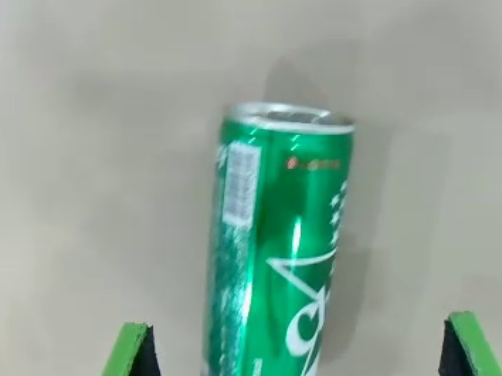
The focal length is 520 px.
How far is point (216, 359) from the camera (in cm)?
20.2
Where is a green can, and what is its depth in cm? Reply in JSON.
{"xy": [284, 155], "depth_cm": 17.3}
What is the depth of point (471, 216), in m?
0.218
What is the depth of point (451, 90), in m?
0.207
